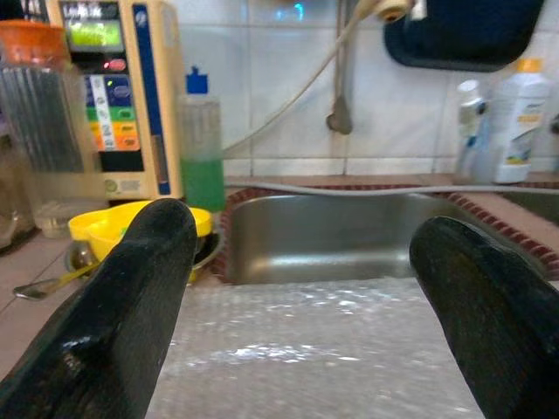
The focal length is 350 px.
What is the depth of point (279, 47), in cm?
63.6
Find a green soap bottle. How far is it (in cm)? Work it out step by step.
Location: (203, 144)
Opposite edges: (182, 141), (221, 138)
Size in pixels = sqrt((221 - 182)**2 + (141 - 138)**2) = 39 px
Real size ~ 5.6 cm
Depth = focal length * real size / size in pixels = 350 * 5.6 / 39 = 50.3 cm
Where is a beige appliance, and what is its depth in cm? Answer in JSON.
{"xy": [113, 99], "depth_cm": 46.8}
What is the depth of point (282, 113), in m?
0.674
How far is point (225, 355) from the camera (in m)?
0.255
